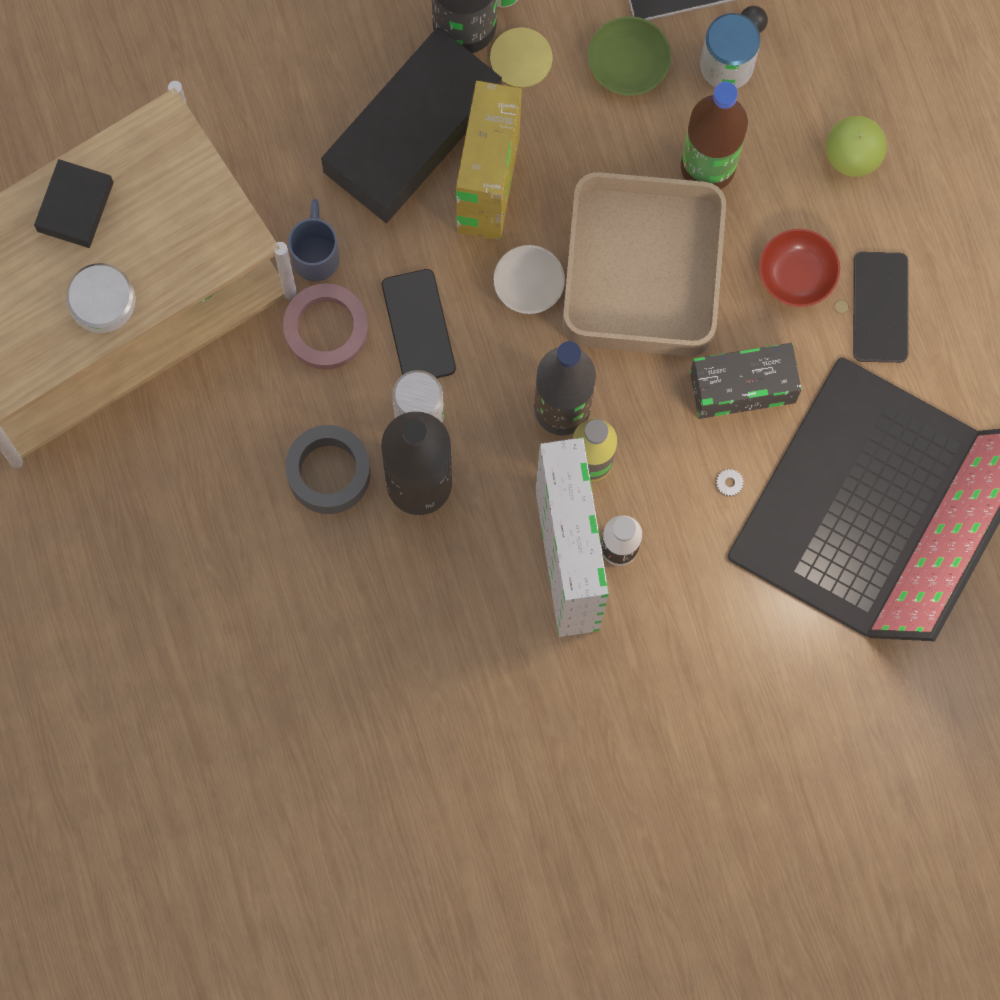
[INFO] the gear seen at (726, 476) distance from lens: 13.4 feet
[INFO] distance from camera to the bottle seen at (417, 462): 12.6 feet
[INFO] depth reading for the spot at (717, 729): 13.2 feet
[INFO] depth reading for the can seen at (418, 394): 13.1 feet
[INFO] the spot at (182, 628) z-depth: 13.3 feet
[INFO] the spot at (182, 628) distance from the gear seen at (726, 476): 2.5 feet
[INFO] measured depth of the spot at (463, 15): 13.3 feet
